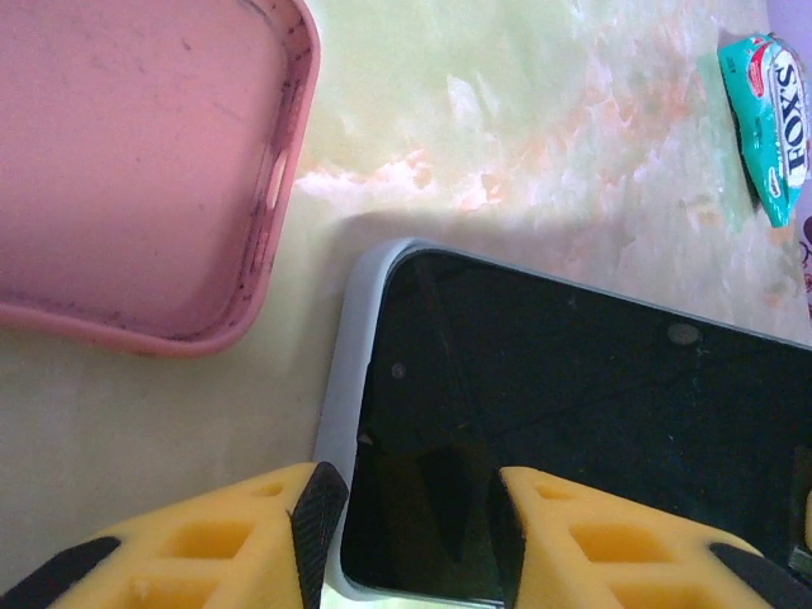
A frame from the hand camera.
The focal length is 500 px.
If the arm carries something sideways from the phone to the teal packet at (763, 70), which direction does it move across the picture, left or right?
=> right
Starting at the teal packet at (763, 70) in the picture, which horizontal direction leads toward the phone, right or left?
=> left
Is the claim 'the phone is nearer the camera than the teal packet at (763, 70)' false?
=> no
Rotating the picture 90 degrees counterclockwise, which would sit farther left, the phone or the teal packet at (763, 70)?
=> the teal packet
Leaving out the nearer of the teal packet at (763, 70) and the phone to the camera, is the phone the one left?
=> no
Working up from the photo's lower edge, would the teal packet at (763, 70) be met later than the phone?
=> yes
